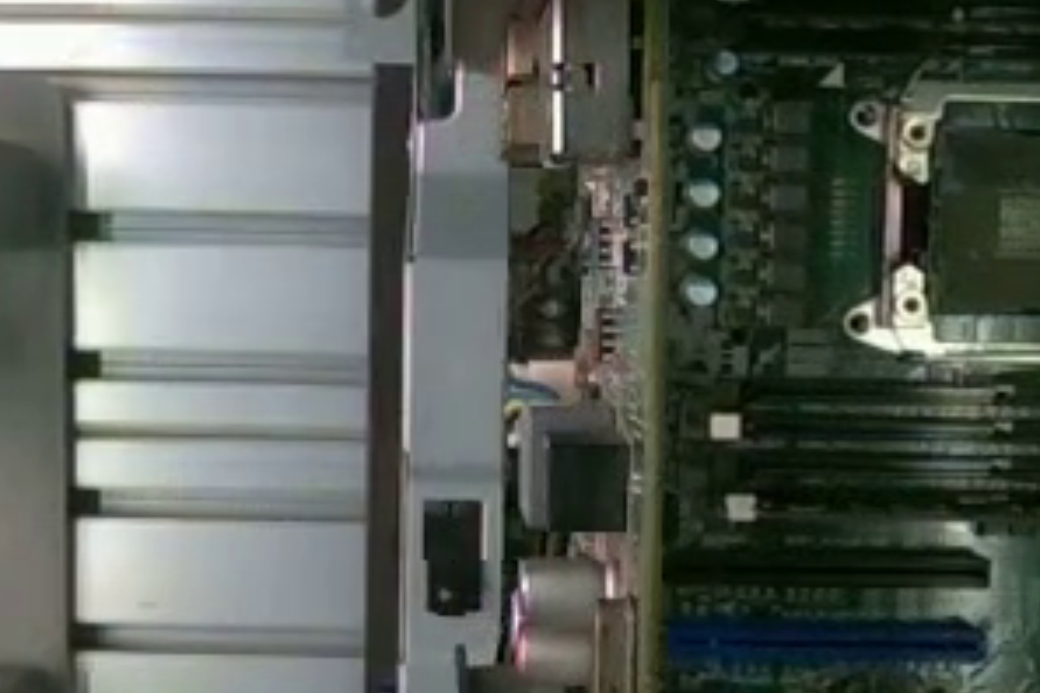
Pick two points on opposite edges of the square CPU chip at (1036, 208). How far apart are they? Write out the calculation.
True size: about 5.6 cm
Endpoints: (1034, 315), (1039, 108)
Size in the image = sqrt((1039 - 1034)^2 + (315 - 108)^2) = 207 px
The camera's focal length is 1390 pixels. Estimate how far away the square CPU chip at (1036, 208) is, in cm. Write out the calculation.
Distance from the camera = focal length * true size / size in the image = 1390 * 5.6 / 207 = 37.6 cm
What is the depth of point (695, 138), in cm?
36.5
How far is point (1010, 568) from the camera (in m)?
0.380
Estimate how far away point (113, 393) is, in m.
0.395
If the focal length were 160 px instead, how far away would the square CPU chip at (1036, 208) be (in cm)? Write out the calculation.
Distance from the camera = focal length * true size / size in the image = 160 * 5.6 / 207 = 4.3 cm
